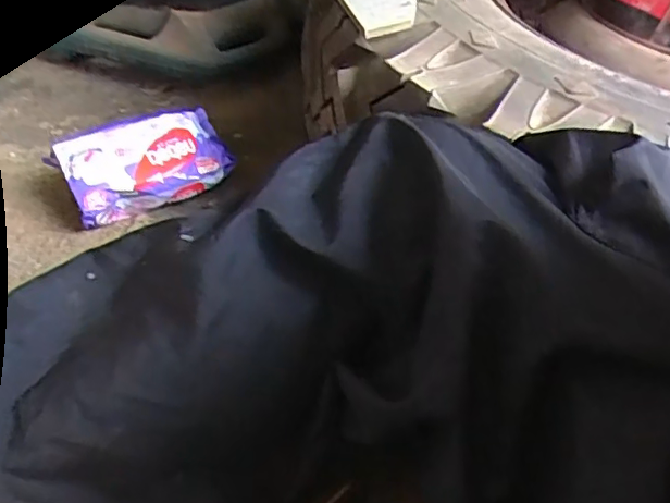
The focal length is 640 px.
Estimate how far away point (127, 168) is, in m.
0.60
